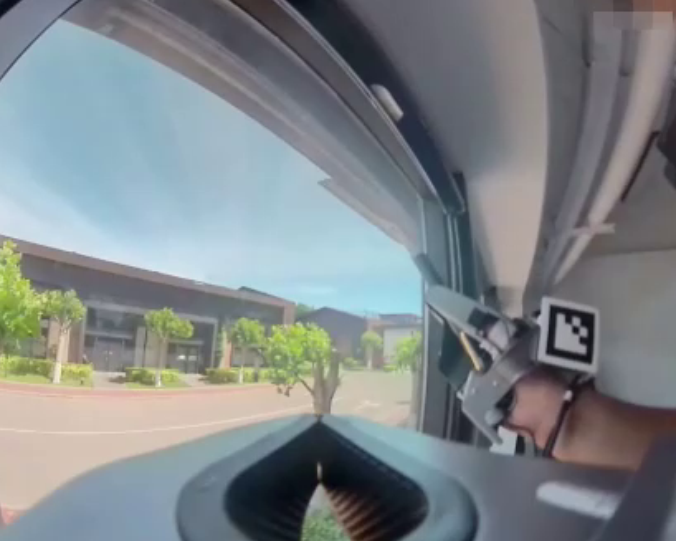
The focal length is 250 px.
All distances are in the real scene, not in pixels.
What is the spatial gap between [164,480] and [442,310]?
282mm

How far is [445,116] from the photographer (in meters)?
0.490

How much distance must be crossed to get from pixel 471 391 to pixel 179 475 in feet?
0.902

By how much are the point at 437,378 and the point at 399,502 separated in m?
0.542

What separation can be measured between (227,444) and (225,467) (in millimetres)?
14

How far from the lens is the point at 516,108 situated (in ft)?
1.405

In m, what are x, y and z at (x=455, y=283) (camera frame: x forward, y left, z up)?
(0.580, -0.282, -0.028)

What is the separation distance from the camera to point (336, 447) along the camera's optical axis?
0.273ft

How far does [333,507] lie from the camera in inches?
3.26

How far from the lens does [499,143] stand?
1.734ft

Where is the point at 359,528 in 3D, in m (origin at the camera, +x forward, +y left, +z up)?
(0.069, -0.011, -0.100)

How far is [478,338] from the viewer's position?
240mm

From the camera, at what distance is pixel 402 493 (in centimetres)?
5.7

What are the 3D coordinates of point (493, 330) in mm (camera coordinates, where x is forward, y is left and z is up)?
(236, -162, -58)

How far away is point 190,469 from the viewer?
2.07 inches

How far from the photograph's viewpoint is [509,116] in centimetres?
45.2

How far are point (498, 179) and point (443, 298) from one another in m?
0.586
